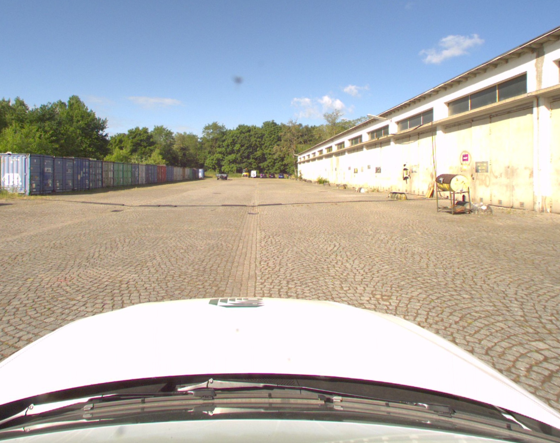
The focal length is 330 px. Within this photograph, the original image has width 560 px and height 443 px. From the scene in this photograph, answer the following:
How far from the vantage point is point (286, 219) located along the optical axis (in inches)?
444

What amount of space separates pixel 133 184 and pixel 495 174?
3312 cm

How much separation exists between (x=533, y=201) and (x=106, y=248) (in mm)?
13767

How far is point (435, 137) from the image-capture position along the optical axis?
18561 mm

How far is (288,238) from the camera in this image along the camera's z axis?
810cm

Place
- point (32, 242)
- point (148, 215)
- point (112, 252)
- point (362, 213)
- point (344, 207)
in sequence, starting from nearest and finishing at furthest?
point (112, 252) < point (32, 242) < point (148, 215) < point (362, 213) < point (344, 207)

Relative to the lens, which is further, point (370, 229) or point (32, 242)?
point (370, 229)

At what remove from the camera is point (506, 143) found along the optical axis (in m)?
13.7

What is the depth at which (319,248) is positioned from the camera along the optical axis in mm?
7013

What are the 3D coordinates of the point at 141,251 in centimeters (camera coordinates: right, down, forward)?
(-279, 59, 637)

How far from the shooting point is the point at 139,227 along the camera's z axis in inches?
359

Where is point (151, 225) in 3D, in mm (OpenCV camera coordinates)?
(-3825, 133, 9393)

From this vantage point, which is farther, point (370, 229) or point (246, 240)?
point (370, 229)

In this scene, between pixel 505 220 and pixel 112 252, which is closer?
pixel 112 252

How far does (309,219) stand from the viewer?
11.2 metres

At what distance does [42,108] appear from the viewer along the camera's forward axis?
1785 inches

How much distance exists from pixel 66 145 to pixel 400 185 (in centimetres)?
4990

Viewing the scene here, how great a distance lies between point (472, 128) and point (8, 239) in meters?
17.7

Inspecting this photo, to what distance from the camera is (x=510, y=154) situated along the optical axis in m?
13.6

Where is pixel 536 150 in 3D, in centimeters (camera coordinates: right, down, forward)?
(841, -245, 1223)

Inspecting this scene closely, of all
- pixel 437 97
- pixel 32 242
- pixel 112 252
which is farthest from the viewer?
pixel 437 97

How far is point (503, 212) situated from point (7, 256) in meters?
14.1

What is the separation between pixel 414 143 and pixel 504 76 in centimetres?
784
